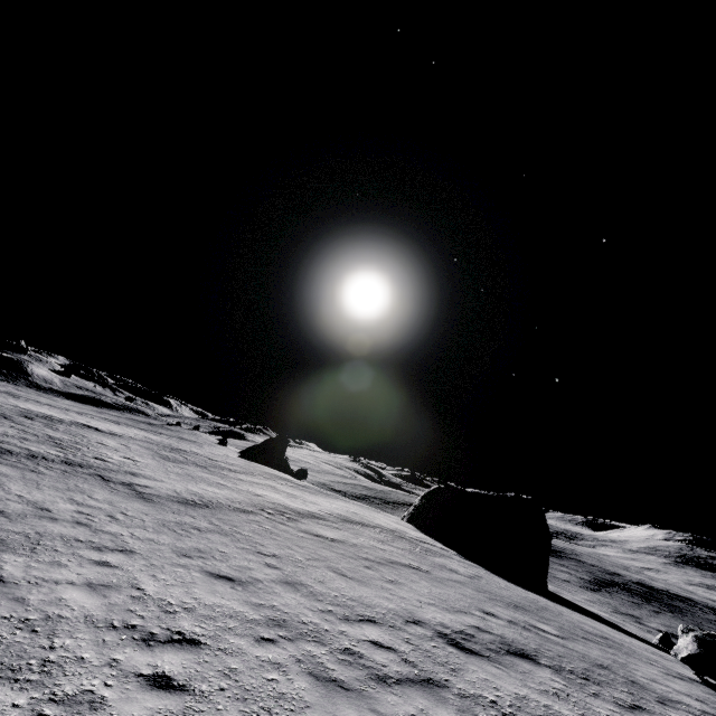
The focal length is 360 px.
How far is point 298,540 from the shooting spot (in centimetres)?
1364

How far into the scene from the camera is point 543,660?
8.65 m

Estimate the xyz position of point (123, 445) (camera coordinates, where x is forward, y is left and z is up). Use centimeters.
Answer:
(2938, 1923, -721)

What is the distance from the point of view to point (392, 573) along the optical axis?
41.5 ft

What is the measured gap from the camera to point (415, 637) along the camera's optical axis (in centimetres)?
780

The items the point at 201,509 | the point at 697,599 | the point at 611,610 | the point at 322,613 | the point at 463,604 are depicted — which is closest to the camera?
the point at 322,613

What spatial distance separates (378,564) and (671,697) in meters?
8.31

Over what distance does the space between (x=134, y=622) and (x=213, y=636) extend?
3.98ft

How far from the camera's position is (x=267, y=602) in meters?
7.59

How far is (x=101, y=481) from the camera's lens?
15.2 metres

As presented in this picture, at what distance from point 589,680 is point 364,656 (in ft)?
19.3

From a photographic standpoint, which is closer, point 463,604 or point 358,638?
point 358,638

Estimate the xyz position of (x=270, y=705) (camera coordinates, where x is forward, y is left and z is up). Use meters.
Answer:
(4.51, 1.11, -4.38)

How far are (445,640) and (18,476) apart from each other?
14809 millimetres

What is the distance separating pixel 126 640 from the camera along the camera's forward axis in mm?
5078

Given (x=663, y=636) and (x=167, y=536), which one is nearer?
(x=167, y=536)

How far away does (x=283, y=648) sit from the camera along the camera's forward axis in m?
5.97

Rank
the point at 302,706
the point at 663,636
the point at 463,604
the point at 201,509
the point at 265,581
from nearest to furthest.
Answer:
the point at 302,706, the point at 265,581, the point at 463,604, the point at 201,509, the point at 663,636

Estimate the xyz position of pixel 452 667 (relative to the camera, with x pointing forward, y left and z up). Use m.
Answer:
(6.85, -1.81, -5.92)

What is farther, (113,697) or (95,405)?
(95,405)

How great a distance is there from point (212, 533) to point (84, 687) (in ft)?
26.7

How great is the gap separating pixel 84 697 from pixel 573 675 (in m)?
9.79

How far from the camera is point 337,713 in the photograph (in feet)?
15.4
